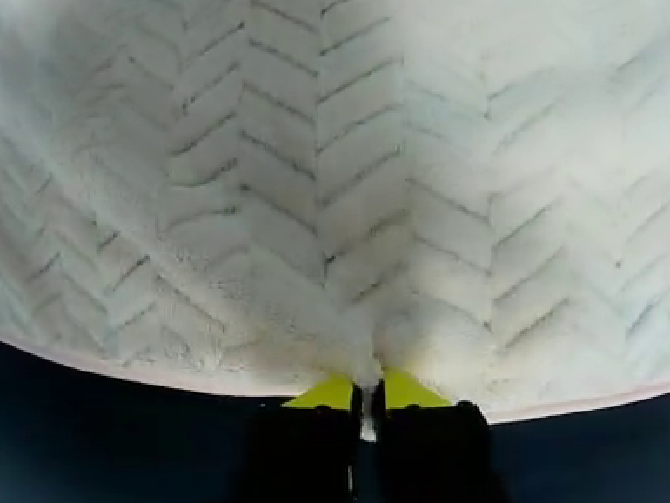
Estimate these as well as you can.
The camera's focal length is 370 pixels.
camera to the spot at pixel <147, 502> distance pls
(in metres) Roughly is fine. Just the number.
0.13
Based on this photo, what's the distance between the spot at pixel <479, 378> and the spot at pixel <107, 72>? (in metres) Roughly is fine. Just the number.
0.19
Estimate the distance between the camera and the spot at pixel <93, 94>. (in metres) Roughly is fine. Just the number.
0.12
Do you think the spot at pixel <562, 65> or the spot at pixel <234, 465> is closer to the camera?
spot at pixel <562, 65>
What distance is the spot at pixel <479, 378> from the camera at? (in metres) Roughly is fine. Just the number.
0.10
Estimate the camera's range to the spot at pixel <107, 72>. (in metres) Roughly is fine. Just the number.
0.12
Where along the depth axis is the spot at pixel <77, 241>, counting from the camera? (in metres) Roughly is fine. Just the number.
0.12
